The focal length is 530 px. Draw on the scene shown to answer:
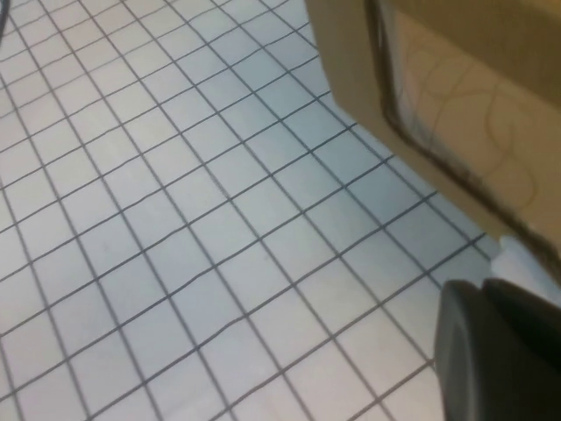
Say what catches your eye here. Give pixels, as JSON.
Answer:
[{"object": "window", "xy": [465, 97]}]

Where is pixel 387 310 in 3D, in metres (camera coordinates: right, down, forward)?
(0.079, 0.065, 0.365)

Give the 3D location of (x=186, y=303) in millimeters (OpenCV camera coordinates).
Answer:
(-64, 64, 392)

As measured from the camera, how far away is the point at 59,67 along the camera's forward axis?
59.4cm

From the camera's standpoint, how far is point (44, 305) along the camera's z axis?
0.41m

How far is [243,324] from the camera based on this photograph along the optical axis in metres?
0.37

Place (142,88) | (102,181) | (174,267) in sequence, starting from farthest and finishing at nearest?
(142,88), (102,181), (174,267)

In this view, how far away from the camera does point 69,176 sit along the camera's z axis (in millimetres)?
488

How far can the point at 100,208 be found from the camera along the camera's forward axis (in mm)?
459

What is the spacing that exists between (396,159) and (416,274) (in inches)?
4.35

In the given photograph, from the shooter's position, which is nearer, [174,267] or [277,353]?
[277,353]

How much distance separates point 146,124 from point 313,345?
0.28 metres

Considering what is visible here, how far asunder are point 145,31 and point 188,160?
0.22 meters

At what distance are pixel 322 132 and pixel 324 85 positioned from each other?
0.06 m

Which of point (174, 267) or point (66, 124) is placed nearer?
point (174, 267)

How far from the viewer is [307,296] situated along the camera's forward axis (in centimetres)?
38.1

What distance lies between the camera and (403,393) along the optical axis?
1.089 feet

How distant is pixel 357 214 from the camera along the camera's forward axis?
416mm
